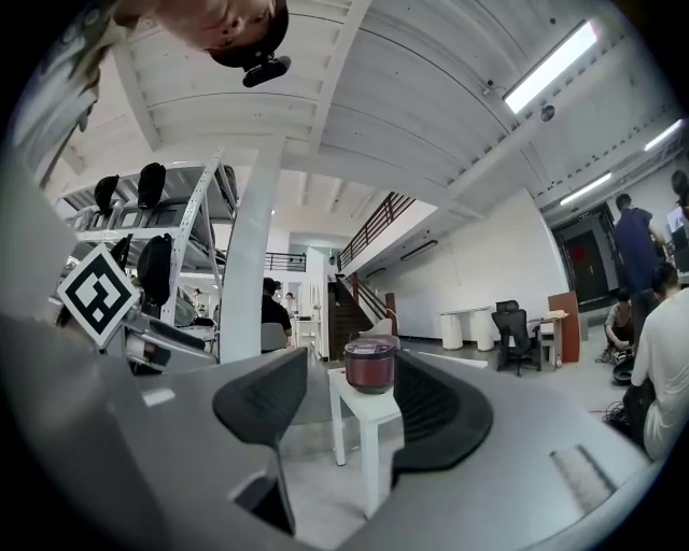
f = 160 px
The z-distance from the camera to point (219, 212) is 3 ft.
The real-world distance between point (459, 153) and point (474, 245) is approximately 6 ft.
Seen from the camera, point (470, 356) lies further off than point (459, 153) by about 2 ft.
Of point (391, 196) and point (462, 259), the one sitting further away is point (391, 196).
